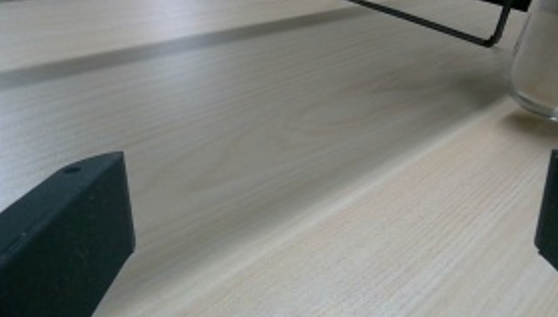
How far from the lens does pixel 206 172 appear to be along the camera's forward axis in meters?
0.212

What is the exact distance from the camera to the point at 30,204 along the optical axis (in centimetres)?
7.4

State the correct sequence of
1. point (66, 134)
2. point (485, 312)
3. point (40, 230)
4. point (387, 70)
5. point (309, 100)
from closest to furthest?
point (40, 230) < point (485, 312) < point (66, 134) < point (309, 100) < point (387, 70)

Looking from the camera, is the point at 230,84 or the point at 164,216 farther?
the point at 230,84

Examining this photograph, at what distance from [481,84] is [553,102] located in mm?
100

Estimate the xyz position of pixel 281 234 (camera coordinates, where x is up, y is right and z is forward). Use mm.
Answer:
(-31, 1, 180)

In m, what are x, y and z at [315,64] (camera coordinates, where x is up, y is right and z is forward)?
(0.075, 0.030, 0.341)

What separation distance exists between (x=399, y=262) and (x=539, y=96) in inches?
5.66

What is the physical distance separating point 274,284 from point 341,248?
3.3 centimetres

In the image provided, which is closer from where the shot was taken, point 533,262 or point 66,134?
point 533,262

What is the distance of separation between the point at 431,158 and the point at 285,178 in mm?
85

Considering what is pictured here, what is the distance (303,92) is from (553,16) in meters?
0.153

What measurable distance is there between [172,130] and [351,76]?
0.149 m

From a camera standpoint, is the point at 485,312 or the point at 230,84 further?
the point at 230,84

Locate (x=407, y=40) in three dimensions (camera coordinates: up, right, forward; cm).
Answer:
(11.6, 12.7, 41.3)

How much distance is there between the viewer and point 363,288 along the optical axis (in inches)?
6.26

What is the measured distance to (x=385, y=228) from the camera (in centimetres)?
18.7

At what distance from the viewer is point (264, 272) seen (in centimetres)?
16.3

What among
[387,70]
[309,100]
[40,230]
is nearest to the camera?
[40,230]

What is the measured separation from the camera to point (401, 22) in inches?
18.47

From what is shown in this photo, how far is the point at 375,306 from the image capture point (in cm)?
15.3

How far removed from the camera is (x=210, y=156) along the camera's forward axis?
8.81 inches

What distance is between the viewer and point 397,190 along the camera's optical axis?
8.28 inches
